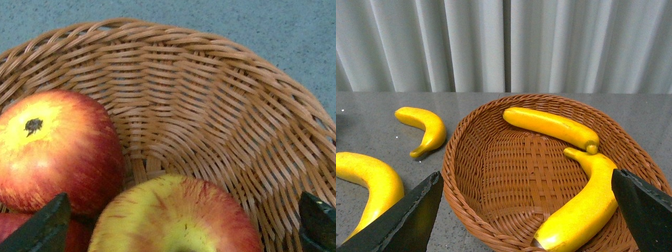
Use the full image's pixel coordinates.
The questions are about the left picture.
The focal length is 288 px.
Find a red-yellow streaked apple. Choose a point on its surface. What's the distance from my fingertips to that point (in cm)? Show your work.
Where the fingertips would meet: at (178, 197), depth ≈ 10.2 cm
Red-yellow streaked apple: at (175, 248), depth ≈ 11.2 cm
Forward = object depth - fingertip depth = 11.2 - 10.2 = 1.0 cm
Right of the fingertips ≈ 0.0 cm
Down from the fingertips ≈ 2.3 cm
Distance = √(forward² + right² + down²) = √(1.0² + 0.0² + 2.3²) = 2.5 cm
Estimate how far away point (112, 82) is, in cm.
19.8
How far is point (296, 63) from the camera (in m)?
0.267
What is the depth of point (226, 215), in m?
0.123
